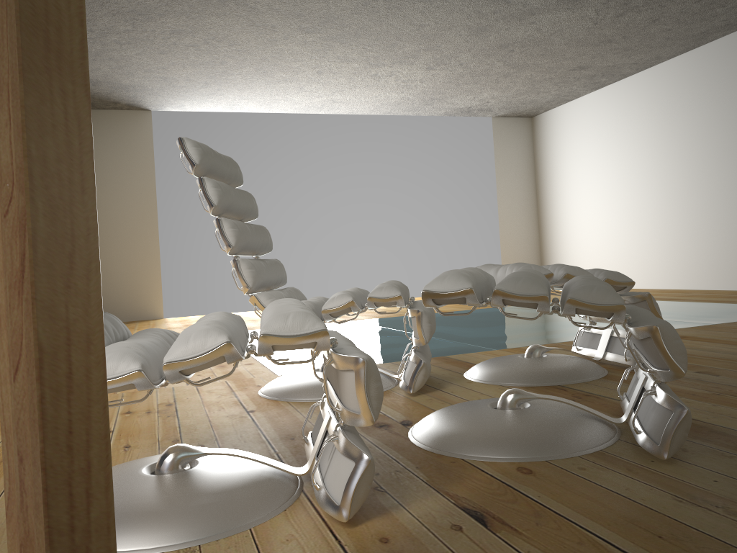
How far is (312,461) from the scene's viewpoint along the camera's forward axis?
1371mm

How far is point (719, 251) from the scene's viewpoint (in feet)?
20.8

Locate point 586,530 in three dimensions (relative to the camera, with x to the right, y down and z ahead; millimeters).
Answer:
(363, 454, 1061)

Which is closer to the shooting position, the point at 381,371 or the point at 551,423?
the point at 551,423

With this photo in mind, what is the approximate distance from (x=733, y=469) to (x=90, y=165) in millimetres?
1326

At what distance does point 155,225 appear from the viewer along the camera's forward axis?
748cm

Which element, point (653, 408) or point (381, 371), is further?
point (381, 371)

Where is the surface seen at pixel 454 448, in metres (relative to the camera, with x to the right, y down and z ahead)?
(0.21, 0.46, 1.52)

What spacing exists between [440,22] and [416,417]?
422 centimetres

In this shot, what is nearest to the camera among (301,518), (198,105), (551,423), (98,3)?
(301,518)

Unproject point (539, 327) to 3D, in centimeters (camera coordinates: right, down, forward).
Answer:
(110, 45, 409)

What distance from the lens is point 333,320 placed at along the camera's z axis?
2329 mm

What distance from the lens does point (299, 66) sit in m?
6.23

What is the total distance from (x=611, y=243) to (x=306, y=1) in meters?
4.91

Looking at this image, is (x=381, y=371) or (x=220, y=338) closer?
(x=220, y=338)

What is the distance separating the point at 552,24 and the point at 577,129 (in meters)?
2.99

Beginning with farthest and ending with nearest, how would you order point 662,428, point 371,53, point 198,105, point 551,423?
point 198,105
point 371,53
point 551,423
point 662,428

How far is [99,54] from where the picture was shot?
5.55 meters

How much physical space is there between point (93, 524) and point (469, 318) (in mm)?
4493

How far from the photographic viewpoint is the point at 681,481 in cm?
125

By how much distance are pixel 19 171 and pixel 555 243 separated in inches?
345

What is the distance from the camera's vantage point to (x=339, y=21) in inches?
203

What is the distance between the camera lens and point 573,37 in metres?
5.91
